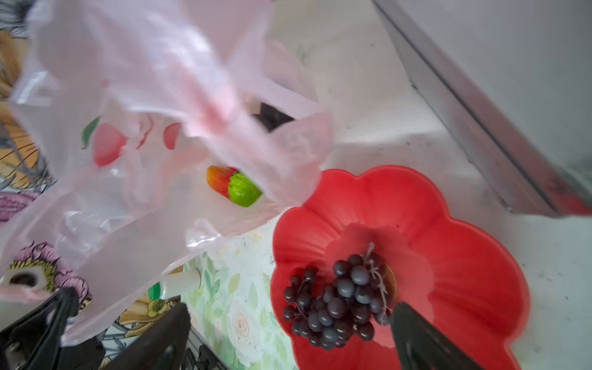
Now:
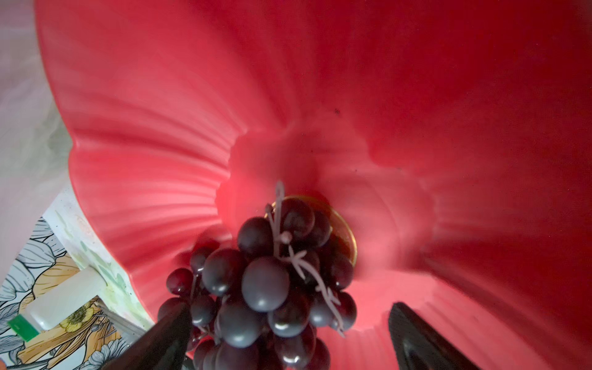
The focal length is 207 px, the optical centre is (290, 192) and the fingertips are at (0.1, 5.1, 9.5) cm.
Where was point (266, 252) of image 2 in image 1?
[361, 264]
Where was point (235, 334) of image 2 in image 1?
[344, 289]
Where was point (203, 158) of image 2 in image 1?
[332, 227]
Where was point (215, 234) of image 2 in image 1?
[316, 264]
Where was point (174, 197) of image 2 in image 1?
[311, 238]
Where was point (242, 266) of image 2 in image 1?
[350, 269]
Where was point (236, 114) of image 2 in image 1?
[356, 214]
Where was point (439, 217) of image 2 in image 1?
[437, 284]
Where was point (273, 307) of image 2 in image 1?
[362, 283]
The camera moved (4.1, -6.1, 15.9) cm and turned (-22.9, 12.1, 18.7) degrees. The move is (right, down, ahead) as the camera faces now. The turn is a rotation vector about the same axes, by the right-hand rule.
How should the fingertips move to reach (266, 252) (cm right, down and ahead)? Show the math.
Match in image 1: (361, 264)
Lens distortion: small
Corrected for the turn = (361, 264) rotated by (22.9, -12.1, -18.7) degrees = (318, 161)
Parallax in y = 161 − 252 = -91 px
Pixels from centre = 161 − 192 = -31 px
Depth = (focal length × move down − pixels from centre × move ahead) ÷ parallax = (207 × (-6.1) − (-31) × 15.9) ÷ (-91) = (-1262.7 − (-492.9)) ÷ (-91) = -769.8 ÷ (-91) = 8.5 cm
Right of the camera = (x − centre x) × depth ÷ focal length = (266 − 290) × 8.5 ÷ 207 = -1.0 cm
Down from the camera = (y − centre y) × depth ÷ focal length = (252 − 192) × 8.5 ÷ 207 = 2.5 cm
Offset = (right, down, depth) − fingertips = (-1.0, 2.5, 8.5) − (0.1, 5.1, 9.5) = (-1.1, -2.6, -1.0) cm
Between the fingers? no
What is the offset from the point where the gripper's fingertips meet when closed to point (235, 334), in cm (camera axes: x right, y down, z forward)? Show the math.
Match in image 1: (344, 289)
Lens distortion: small
Corrected for the turn = (344, 289) rotated by (22.9, -12.1, -18.7) degrees = (309, 187)
Parallax in y = 187 − 334 = -147 px
Pixels from centre = 187 − 192 = -5 px
Depth = (focal length × move down − pixels from centre × move ahead) ÷ parallax = (207 × (-6.1) − (-5) × 15.9) ÷ (-147) = (-1262.7 − (-79.5)) ÷ (-147) = -1183.2 ÷ (-147) = 8.0 cm
Right of the camera ≈ -2.1 cm
Down from the camera ≈ 5.1 cm
Offset = (right, down, depth) − fingertips = (-2.1, 5.1, 8.0) − (0.1, 5.1, 9.5) = (-2.2, 0.0, -1.5) cm
Between the fingers? maybe
